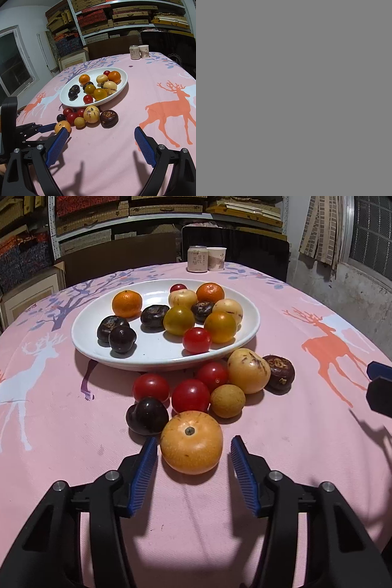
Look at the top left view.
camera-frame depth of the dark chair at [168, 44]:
86 centimeters
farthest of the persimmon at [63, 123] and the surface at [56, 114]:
the surface at [56, 114]
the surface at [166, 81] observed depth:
26 centimeters
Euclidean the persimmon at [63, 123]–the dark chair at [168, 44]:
152 centimeters
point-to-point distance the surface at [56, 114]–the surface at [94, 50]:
136 centimeters
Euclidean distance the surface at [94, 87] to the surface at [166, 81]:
26 centimeters
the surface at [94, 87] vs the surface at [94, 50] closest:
the surface at [94, 87]
